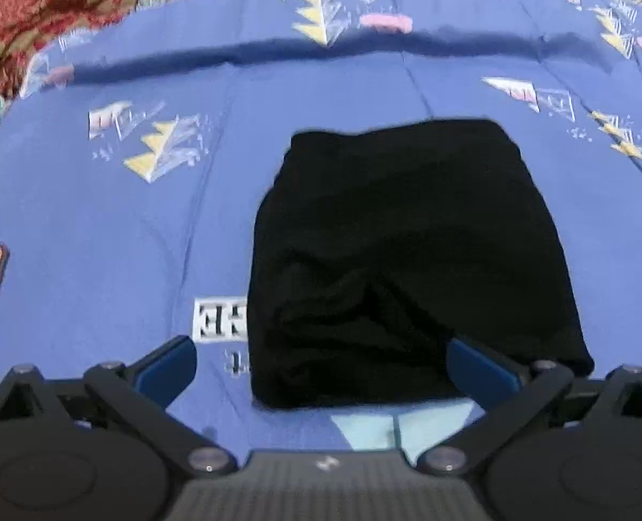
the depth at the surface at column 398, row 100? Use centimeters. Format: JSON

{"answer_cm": 47.6}

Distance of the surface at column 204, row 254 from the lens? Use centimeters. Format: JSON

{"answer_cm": 31.6}

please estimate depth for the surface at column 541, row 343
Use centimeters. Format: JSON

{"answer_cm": 21.0}

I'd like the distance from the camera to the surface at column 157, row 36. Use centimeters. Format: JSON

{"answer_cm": 56.9}

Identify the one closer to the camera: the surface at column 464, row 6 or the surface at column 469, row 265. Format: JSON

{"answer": "surface at column 469, row 265"}

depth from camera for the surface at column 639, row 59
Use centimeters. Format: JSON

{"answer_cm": 52.0}

